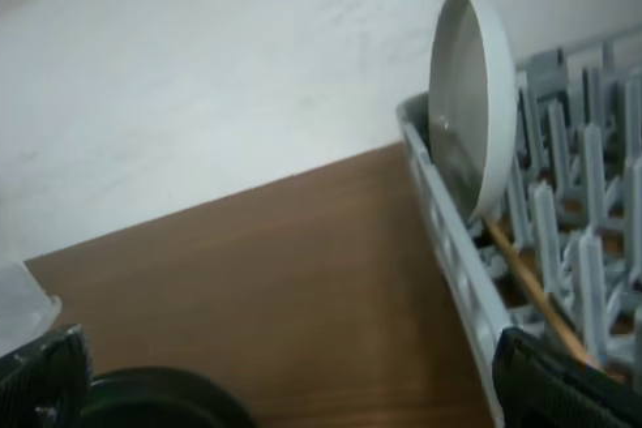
| side shift to align with the grey plate located at (470,102) | 15.7 centimetres to the right |
| jaw tips to the grey plate located at (470,102) forward along the gripper's axis | 30.2 centimetres |
